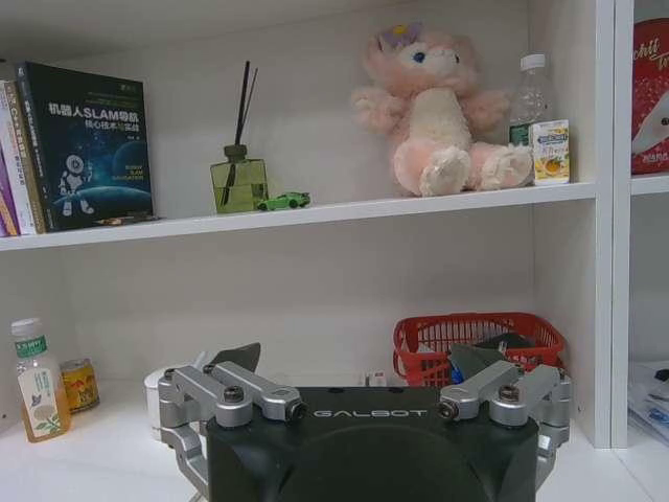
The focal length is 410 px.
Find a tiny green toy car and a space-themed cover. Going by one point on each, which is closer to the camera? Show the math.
Tiny green toy car: pixel (284, 200), depth ≈ 24.2 cm
Space-themed cover: pixel (89, 141), depth ≈ 27.3 cm
Compare the depths: 24.2 < 27.3
Closer to the camera: tiny green toy car
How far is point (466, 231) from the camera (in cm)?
29.2
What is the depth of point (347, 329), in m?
0.319
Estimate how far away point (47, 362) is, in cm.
27.3
